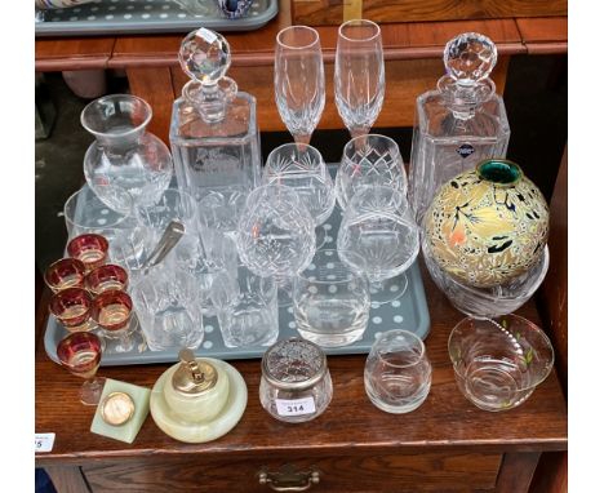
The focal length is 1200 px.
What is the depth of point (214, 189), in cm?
143.8
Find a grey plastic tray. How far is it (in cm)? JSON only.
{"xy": [287, 324], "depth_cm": 134.7}
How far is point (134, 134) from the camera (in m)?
1.417
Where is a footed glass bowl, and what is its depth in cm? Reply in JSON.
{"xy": [488, 296], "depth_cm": 131.4}
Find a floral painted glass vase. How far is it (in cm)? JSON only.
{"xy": [487, 225], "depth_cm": 126.3}
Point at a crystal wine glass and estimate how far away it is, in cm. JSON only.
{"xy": [276, 235], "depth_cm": 137.5}
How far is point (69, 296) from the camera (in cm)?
133.0
